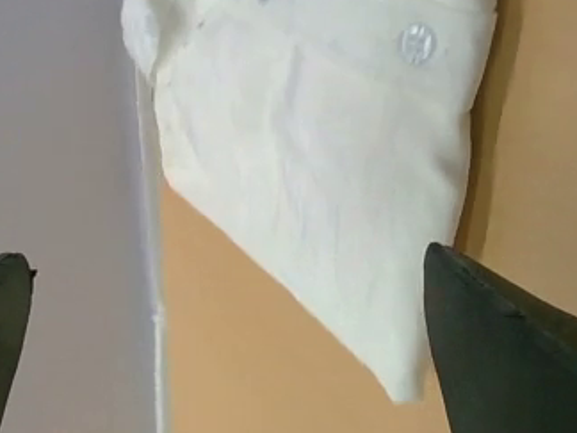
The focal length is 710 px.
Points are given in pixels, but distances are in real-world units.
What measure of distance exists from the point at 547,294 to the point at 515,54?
2.88 inches

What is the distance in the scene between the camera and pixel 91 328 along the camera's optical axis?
1.739 ft

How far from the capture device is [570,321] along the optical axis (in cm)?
10.6

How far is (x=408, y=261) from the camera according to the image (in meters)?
0.24

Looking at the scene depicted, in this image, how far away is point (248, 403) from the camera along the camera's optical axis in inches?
17.88

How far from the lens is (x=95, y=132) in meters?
0.46

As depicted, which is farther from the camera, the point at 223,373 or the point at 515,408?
the point at 223,373

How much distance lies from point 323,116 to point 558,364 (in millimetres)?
171

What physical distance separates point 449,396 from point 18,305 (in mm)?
87

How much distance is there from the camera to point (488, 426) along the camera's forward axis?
115 millimetres

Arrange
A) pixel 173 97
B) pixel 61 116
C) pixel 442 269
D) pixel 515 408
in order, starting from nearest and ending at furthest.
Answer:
pixel 515 408 → pixel 442 269 → pixel 173 97 → pixel 61 116

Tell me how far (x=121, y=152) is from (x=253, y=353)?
16.5 cm

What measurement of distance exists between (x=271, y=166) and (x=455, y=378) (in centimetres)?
16.9

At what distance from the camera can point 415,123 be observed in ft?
0.72

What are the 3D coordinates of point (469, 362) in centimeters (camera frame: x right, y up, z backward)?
(3.1, -2.5, -12.5)

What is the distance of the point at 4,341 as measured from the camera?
0.439ft

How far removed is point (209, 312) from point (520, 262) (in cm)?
27.9

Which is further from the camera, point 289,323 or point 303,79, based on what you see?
point 289,323

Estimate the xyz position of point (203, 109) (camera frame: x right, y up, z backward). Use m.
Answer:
(-0.039, 0.049, -0.322)

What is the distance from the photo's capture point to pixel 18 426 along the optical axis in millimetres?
533

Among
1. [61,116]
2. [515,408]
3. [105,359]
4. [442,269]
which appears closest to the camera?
[515,408]

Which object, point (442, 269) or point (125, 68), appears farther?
point (125, 68)

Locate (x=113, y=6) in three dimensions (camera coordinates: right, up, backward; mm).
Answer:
(-110, 131, -427)
